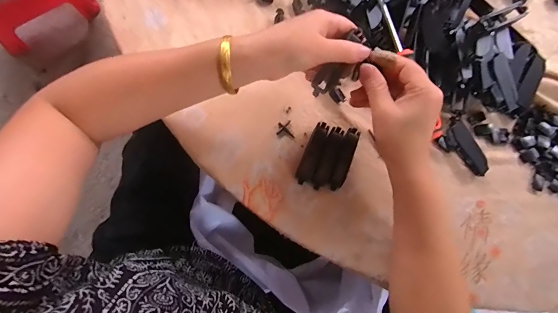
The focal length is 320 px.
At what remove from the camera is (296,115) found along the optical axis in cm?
38.6

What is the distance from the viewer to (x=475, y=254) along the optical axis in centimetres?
36.0

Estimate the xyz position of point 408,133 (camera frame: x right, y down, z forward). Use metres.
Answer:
(0.117, -0.021, 0.286)

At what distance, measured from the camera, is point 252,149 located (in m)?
0.376

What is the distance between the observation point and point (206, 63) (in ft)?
0.945

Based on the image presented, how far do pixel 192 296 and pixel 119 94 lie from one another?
20.6 cm

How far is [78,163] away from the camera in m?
0.286

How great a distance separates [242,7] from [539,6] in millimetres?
398

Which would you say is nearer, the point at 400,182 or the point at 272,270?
the point at 400,182

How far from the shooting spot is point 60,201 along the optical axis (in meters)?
0.270

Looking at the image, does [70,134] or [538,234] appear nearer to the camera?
[70,134]

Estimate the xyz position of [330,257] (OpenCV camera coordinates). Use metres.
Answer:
(0.057, 0.113, 0.352)

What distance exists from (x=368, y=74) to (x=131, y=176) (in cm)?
39.2

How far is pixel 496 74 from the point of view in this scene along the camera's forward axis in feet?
1.204

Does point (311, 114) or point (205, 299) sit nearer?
point (205, 299)

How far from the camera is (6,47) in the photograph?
1128 mm

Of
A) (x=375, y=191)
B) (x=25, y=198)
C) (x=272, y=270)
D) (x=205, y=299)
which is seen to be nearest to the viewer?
(x=25, y=198)

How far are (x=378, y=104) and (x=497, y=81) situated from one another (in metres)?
0.183

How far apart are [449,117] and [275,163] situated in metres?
0.219

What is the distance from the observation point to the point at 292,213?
1.194 ft

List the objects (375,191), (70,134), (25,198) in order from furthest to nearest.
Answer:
(375,191) > (70,134) > (25,198)

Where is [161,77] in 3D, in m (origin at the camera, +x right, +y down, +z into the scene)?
(-0.109, -0.073, 0.293)

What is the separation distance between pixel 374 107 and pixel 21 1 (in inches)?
52.23
